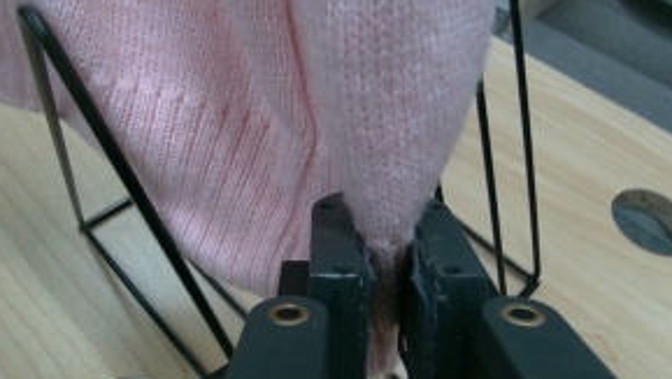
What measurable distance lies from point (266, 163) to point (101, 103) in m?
0.040

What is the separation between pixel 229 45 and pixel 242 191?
3.6 centimetres

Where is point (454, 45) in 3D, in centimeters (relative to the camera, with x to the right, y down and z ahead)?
(1.8, -2.2, 7.7)

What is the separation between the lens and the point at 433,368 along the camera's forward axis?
79 mm

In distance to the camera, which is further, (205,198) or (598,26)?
(598,26)

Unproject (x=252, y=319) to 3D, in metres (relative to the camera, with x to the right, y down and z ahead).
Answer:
(-0.011, 0.018, 0.068)

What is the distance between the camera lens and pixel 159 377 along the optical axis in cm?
22.6

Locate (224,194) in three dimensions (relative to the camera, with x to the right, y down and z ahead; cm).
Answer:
(-2.8, 0.1, 12.8)

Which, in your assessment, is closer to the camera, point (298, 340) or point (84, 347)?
point (298, 340)

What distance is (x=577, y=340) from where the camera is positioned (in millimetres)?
64

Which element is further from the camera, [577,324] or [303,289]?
[577,324]

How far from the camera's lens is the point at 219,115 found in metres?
0.118

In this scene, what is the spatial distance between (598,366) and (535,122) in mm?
319

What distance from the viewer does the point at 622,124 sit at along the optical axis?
1.167 feet

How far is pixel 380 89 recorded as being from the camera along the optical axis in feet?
0.252

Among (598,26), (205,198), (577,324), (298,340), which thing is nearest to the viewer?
(298,340)

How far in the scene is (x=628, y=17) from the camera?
1.532 metres

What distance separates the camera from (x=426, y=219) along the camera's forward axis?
0.312 ft

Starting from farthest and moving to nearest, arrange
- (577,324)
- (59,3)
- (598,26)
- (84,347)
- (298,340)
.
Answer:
(598,26)
(577,324)
(84,347)
(59,3)
(298,340)

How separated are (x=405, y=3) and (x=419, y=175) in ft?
0.092

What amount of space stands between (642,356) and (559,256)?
0.063 m

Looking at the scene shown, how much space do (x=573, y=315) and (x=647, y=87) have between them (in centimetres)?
131.7

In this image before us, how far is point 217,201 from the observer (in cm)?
12.9
